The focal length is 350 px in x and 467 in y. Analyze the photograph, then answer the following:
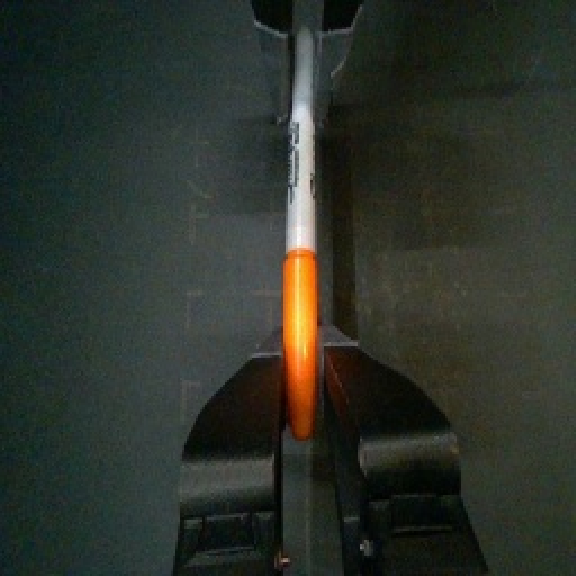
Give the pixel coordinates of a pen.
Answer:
(302,163)

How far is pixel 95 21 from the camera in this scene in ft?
0.730

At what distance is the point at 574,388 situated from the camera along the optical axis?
158 mm
